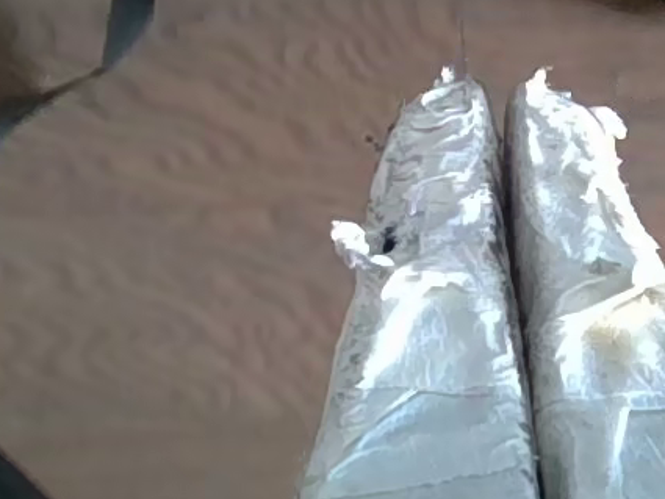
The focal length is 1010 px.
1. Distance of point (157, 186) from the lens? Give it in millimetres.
643
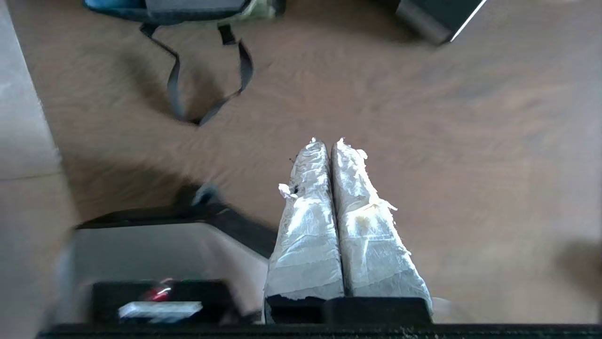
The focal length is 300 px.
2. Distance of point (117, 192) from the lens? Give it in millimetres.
754
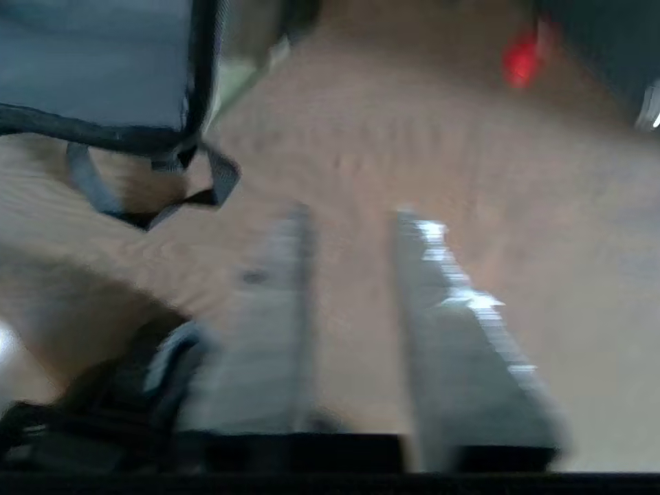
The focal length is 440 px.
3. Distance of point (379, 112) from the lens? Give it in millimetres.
352
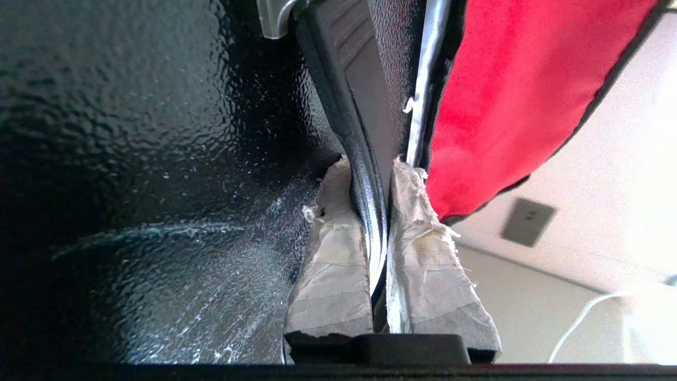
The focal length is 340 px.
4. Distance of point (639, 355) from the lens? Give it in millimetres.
859
